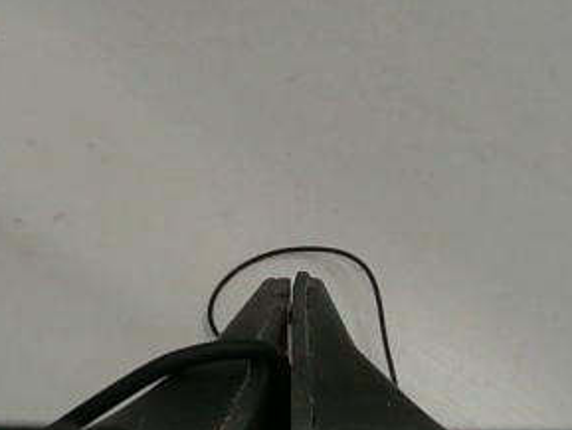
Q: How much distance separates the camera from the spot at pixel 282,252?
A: It's roughly 38.8 centimetres from the lens.
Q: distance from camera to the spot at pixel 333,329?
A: It's roughly 11.7 centimetres from the lens.
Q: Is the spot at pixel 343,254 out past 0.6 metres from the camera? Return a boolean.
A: False
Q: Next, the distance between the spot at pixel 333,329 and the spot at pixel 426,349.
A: About 26.2 centimetres apart.
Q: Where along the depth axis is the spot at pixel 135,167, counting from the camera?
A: Around 40.9 centimetres.
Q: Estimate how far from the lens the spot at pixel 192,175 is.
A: Maybe 40.8 centimetres.
